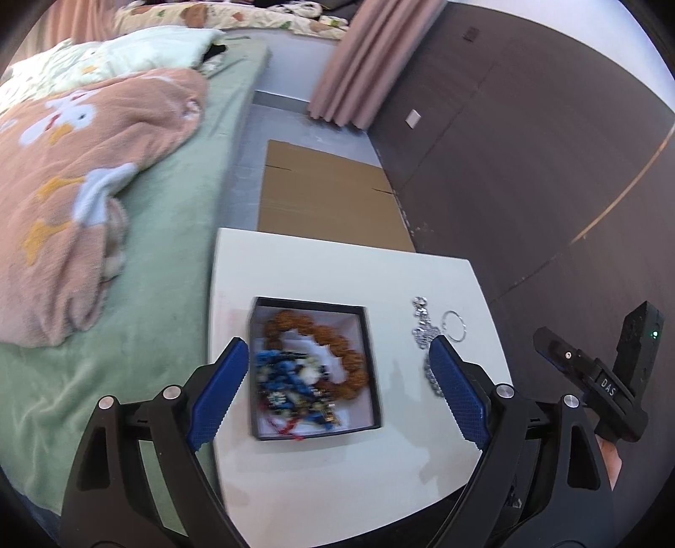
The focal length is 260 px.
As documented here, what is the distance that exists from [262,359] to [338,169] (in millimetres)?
1230

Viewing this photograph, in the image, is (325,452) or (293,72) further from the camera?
(293,72)

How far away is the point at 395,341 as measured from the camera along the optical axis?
1.023 ft

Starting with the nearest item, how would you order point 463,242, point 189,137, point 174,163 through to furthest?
1. point 174,163
2. point 189,137
3. point 463,242

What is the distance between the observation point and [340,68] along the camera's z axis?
3.737ft

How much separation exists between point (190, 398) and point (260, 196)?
0.998m

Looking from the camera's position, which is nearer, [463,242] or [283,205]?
[463,242]

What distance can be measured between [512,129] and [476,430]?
101.0 cm

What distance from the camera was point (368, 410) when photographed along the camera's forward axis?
210mm

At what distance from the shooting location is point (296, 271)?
0.309 metres

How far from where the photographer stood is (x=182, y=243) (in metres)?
0.268

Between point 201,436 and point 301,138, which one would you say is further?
point 301,138

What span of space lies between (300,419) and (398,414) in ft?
0.382

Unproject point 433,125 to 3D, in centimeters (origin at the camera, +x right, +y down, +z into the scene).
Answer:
(46.7, -70.7, 105.9)

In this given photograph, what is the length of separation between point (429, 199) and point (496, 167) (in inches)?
14.62

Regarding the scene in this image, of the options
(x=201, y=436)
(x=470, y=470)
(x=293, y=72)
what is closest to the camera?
(x=201, y=436)

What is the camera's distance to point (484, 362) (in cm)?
34.9

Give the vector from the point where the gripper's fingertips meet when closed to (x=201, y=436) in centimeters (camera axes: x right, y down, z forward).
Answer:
(-4.2, 1.7, -7.0)

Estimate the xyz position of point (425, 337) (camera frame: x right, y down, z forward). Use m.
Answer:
(0.120, 0.091, 0.332)

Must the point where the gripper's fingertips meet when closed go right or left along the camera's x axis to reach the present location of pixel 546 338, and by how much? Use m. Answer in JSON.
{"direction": "right", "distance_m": 0.175}

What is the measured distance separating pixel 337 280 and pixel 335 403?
0.494 ft

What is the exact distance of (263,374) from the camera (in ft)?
0.668

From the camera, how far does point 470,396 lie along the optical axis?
0.234ft

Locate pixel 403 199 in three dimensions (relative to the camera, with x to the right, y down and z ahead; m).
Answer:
(0.335, -0.366, 1.265)

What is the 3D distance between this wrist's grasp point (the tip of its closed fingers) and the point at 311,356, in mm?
100

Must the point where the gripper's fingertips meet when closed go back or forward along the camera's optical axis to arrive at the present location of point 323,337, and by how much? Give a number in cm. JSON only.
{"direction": "forward", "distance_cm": 8.5}

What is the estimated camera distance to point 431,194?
1073 millimetres
